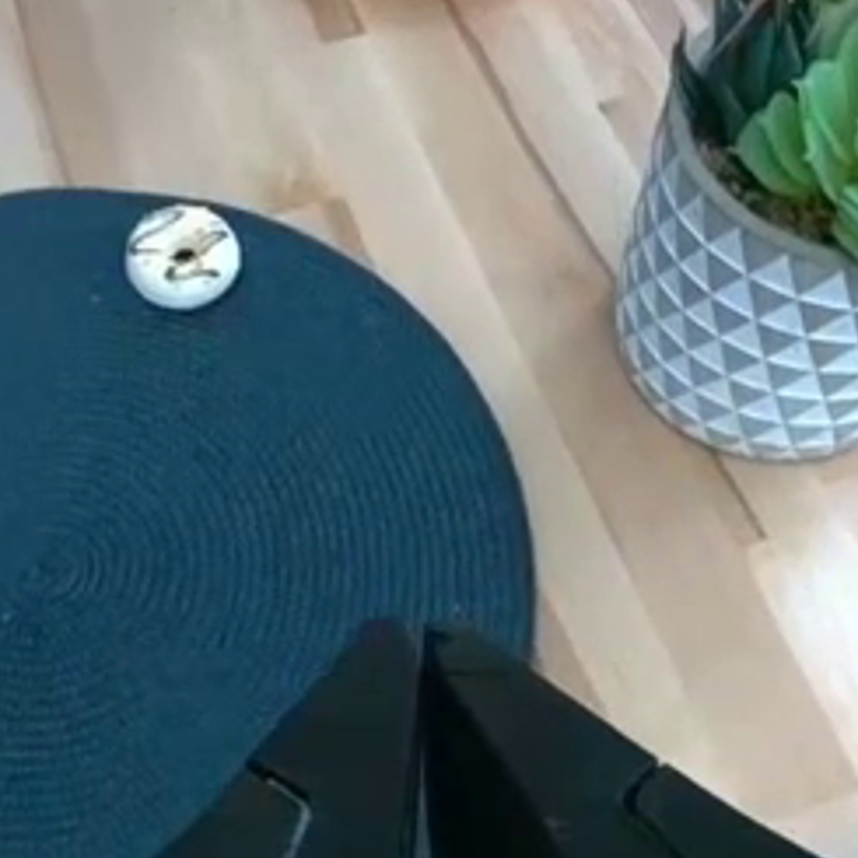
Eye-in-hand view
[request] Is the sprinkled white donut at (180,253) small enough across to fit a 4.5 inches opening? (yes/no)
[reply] Yes
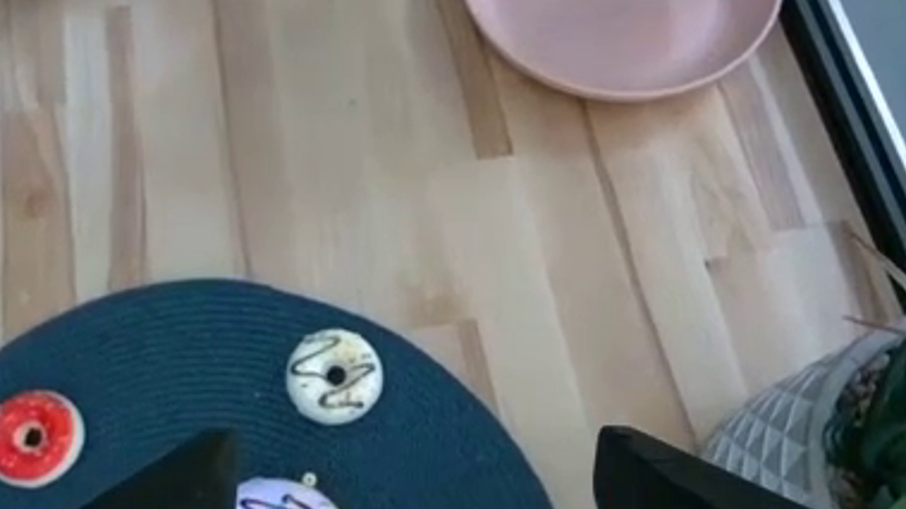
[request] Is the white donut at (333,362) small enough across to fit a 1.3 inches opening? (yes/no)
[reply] No
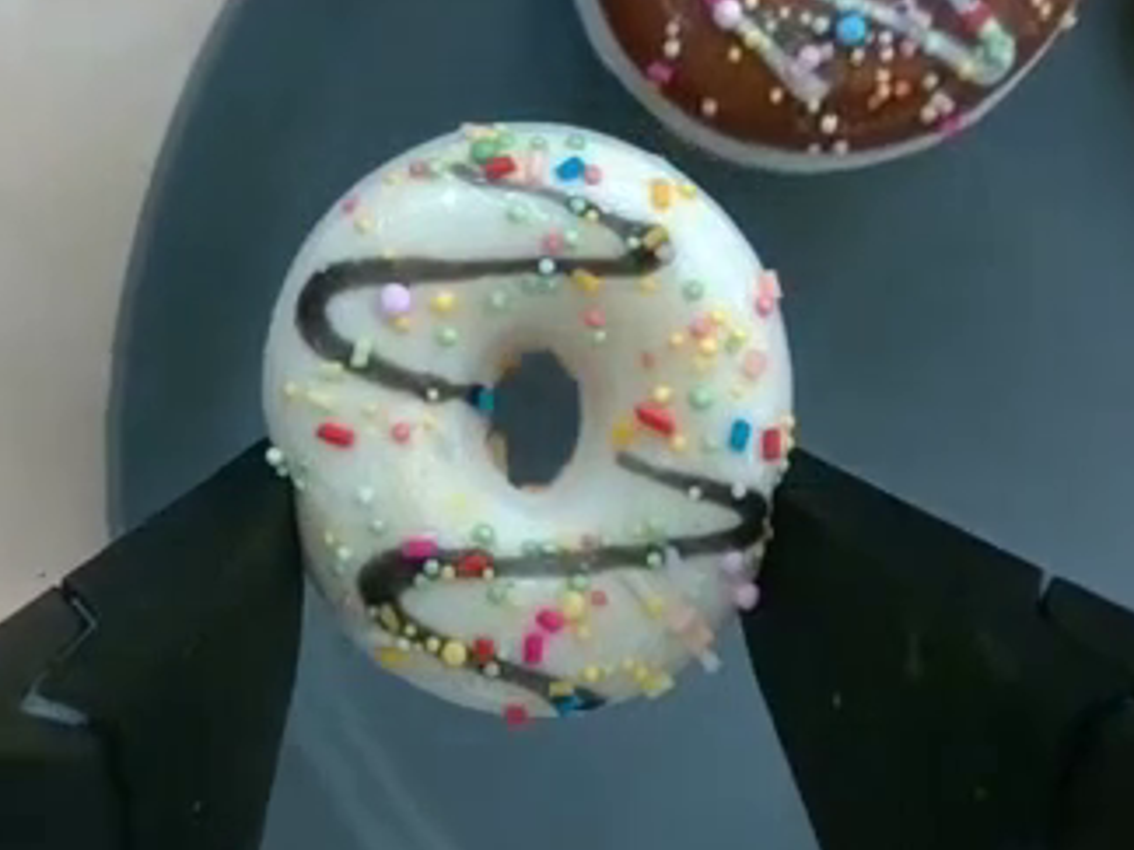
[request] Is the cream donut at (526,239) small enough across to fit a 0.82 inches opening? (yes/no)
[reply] No
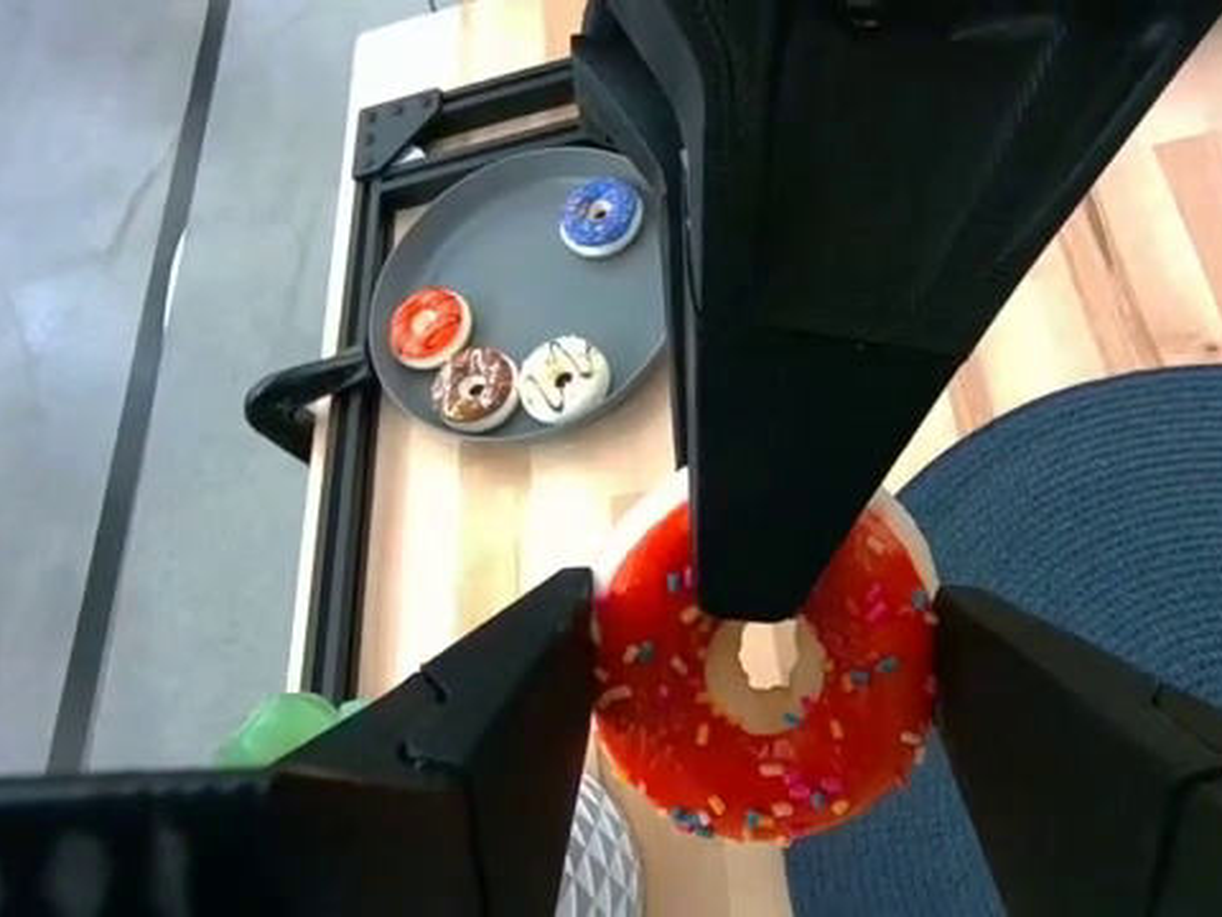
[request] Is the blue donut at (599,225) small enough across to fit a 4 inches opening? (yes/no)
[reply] Yes
